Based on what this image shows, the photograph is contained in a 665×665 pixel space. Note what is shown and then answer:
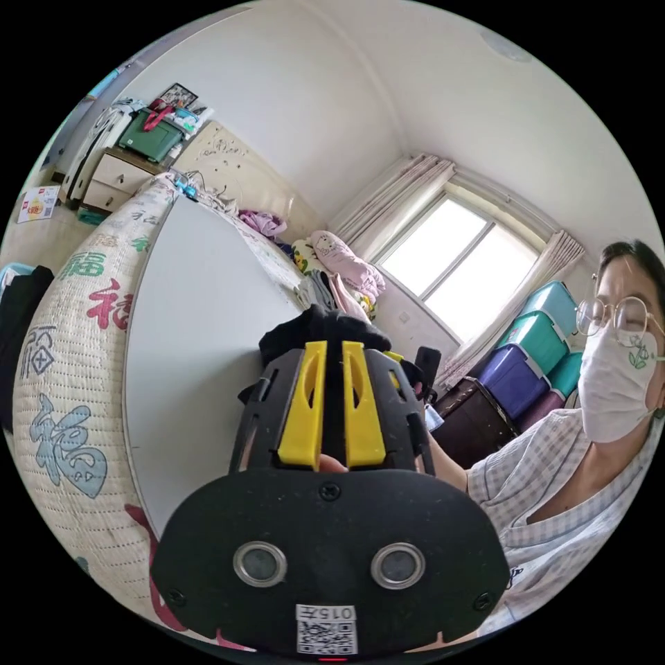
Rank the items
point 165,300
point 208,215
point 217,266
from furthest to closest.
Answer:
1. point 208,215
2. point 217,266
3. point 165,300

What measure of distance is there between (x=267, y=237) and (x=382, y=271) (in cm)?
141.7

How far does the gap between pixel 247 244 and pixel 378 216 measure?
72.26 inches

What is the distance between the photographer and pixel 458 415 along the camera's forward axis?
42.55 inches

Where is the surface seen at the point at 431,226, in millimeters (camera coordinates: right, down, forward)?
(1287, -1515, 2172)

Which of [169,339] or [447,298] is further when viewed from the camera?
[447,298]

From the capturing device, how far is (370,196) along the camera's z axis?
222.5cm

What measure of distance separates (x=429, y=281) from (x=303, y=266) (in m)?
1.461

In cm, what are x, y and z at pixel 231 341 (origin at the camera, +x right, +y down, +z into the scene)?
(-17.9, 0.4, 30.5)

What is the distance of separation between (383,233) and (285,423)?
252.4 cm

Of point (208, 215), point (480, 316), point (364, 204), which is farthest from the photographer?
point (364, 204)

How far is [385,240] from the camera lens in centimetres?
218.3

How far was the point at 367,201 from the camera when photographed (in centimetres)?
223.4

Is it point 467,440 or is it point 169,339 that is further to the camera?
point 467,440

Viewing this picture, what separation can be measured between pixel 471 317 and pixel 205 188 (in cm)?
283.8

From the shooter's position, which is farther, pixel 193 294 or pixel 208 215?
pixel 208 215

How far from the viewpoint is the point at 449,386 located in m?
1.509

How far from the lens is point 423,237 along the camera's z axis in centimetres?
220.6

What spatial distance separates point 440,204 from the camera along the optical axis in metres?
2.138

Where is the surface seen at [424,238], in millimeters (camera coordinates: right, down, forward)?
(1172, -1313, 2194)

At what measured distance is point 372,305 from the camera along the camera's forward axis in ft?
6.442

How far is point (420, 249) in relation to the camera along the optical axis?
220.9 centimetres

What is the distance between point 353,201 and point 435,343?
7.396 feet
